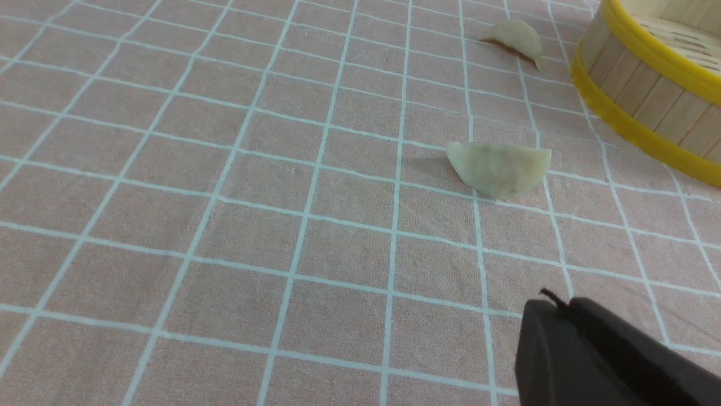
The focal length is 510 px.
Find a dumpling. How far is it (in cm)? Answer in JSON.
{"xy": [502, 170], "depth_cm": 32.4}
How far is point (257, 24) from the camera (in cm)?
41.3
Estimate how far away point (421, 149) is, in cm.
34.7
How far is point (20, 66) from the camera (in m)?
0.316
